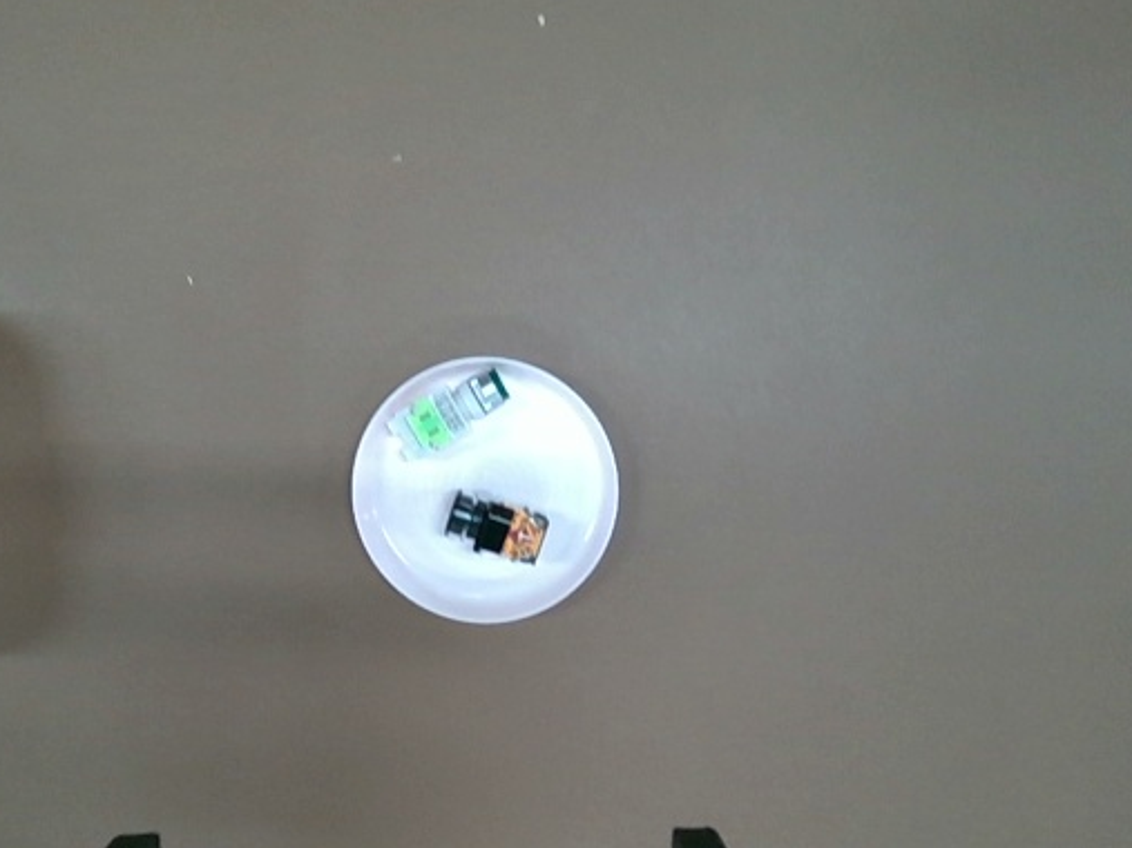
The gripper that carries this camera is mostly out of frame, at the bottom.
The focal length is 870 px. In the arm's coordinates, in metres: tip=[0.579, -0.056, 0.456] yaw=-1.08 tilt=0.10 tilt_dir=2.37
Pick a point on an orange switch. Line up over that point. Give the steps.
Orange switch: pixel (496, 530)
Where the gripper would land: (511, 527)
Offset right in the picture ≈ -0.010 m
Offset up in the picture ≈ -0.002 m
Picture right, in the arm's axes = (cos(yaw), sin(yaw)) = (cos(-1.08), sin(-1.08)) = (0.471, -0.882)
Picture up, in the arm's axes = (-sin(yaw), cos(yaw)) = (0.882, 0.471)
Move = offset right × picture right + offset up × picture up = -0.010 × (0.471, -0.882) + (-0.002) × (0.882, 0.471) = (-0.006, 0.008) m
Goal = tip + move = (0.579, -0.056) + (-0.006, 0.008) = (0.573, -0.048) m
Length of the move = √((-0.006)² + 0.008²) = 0.010 m
Lined up before the move (within 0.02 m)? 0.010 < 0.02, so yes
